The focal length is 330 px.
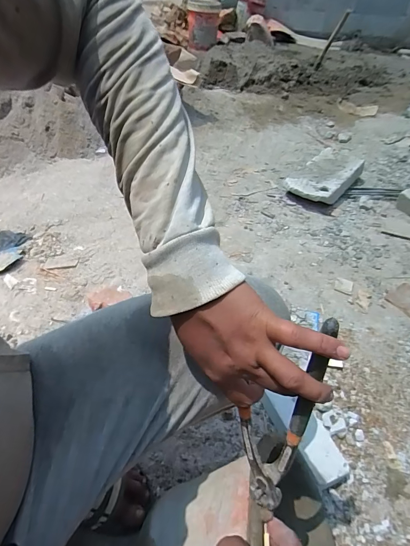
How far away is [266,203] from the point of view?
1.369 meters

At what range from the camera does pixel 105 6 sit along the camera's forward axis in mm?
256

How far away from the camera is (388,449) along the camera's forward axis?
2.202ft

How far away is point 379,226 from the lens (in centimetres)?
131.6

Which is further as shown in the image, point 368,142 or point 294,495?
point 368,142

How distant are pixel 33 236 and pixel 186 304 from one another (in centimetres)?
109.0

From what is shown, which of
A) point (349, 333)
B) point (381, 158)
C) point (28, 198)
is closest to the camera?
point (349, 333)

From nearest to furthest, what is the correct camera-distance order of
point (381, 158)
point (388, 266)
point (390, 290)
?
point (390, 290), point (388, 266), point (381, 158)

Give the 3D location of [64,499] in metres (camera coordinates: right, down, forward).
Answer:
(-0.142, 0.229, 0.333)

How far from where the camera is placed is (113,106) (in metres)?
0.270

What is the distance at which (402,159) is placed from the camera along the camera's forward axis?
181.7 cm

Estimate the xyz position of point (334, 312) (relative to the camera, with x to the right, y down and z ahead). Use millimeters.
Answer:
(368, 113, 938)

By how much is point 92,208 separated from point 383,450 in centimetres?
115.1

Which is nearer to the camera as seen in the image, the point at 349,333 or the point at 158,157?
the point at 158,157

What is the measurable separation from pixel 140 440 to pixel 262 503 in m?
0.145

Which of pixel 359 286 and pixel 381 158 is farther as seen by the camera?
pixel 381 158

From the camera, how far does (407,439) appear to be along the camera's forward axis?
69.3 centimetres

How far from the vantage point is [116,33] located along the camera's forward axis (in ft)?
0.860

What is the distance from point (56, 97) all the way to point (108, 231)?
1.019m

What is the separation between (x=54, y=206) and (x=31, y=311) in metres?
0.534

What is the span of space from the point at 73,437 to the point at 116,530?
304mm

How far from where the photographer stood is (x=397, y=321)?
3.031 feet

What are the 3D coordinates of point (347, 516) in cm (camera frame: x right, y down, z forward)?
(25.3, 43.3, 58.5)
